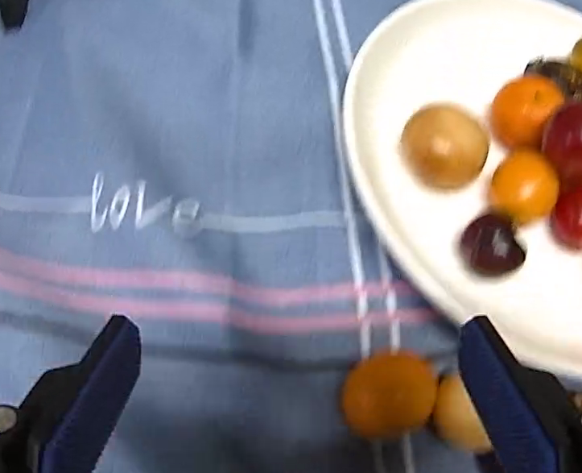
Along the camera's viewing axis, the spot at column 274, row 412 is 0.204 m out.
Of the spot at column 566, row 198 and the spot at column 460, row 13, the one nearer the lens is the spot at column 566, row 198.
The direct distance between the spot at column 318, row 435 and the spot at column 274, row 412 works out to 0.021 m.
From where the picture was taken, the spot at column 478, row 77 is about 0.280 m away.
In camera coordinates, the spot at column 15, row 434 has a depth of 0.070 m.
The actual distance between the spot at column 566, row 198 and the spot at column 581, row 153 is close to 0.031 m.
